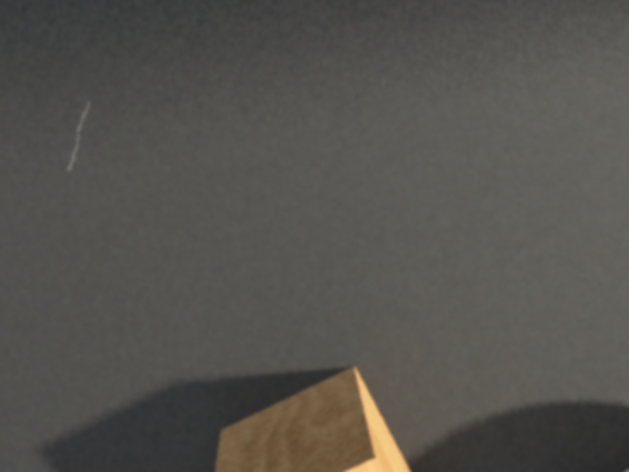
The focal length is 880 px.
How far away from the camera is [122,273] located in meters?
0.164

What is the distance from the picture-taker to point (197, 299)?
16.6 cm

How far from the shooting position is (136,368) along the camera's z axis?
0.168 metres

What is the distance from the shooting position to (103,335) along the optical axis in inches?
6.56

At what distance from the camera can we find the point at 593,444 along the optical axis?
0.176 meters

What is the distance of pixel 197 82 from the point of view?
15.7 centimetres

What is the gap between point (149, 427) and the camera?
17.1cm

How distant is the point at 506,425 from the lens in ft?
0.572

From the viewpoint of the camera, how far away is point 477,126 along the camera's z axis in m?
0.161
